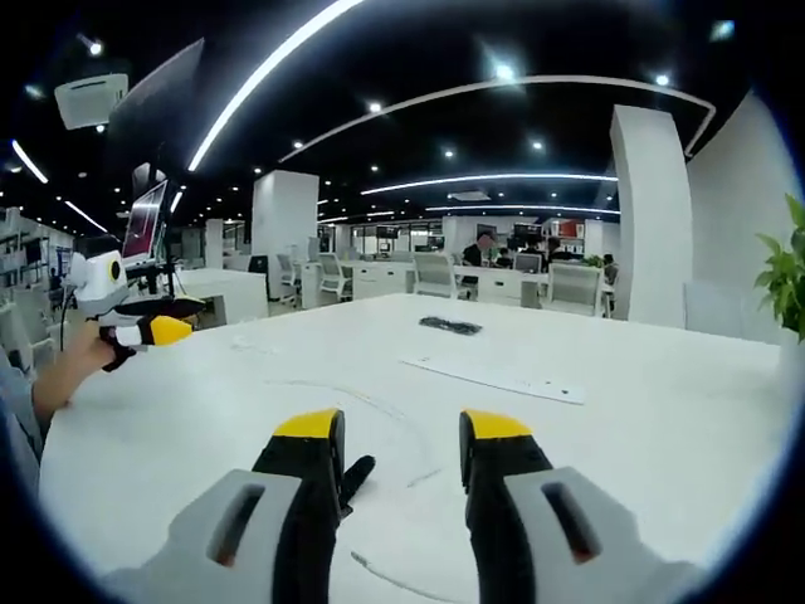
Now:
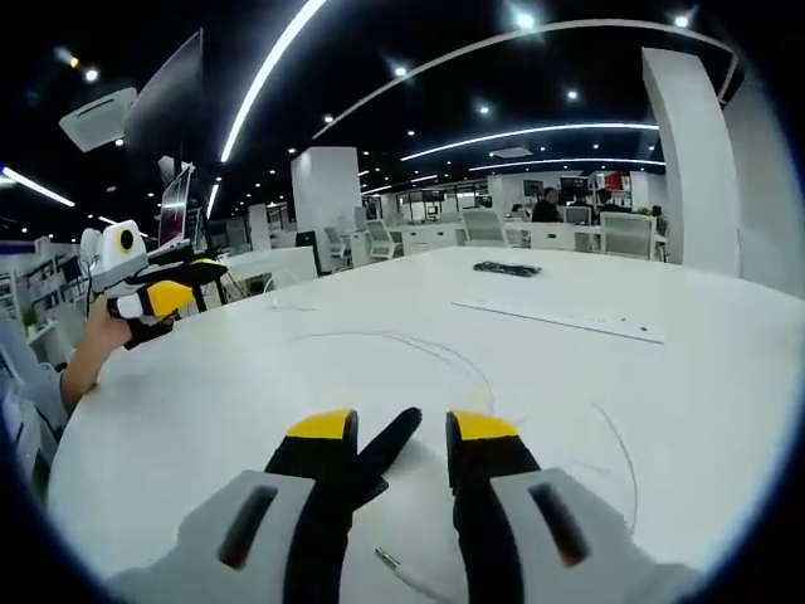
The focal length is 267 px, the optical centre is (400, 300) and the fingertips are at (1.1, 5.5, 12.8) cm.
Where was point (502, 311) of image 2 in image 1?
[443, 372]
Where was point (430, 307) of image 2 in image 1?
[379, 363]
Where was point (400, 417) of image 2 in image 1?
[358, 462]
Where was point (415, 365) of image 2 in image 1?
[367, 420]
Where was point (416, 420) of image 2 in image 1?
[371, 465]
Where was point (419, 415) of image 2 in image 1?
[373, 462]
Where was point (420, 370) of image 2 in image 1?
[371, 425]
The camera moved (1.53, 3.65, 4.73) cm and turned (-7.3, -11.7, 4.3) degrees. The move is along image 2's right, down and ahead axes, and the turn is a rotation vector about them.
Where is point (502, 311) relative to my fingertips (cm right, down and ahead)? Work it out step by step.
In image 1: (443, 372)
Lens distortion: too large to triangulate
Depth by eye ≈ 32.3 cm
Right of the camera ≈ 12.9 cm
Down from the camera ≈ 1.4 cm
From the fingertips = (right, down, depth) − fingertips = (12.9, 1.4, 32.3) − (1.1, 5.5, 12.8) = (11.8, -4.1, 19.5) cm
If I closed now, would that point be between the fingertips? no
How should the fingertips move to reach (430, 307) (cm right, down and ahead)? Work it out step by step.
In image 1: (379, 363)
Lens distortion: too large to triangulate
Depth by eye ≈ 37.1 cm
Right of the camera = (x − centre x) × depth / focal length = (430 − 400) × 37.1 / 267 = 4.2 cm
Down from the camera = (y − centre y) × depth / focal length = (307 − 300) × 37.1 / 267 = 1.0 cm
From the fingertips = (right, down, depth) − fingertips = (4.2, 1.0, 37.1) − (1.1, 5.5, 12.8) = (3.1, -4.5, 24.3) cm
If I closed now, would that point be between the fingertips? no
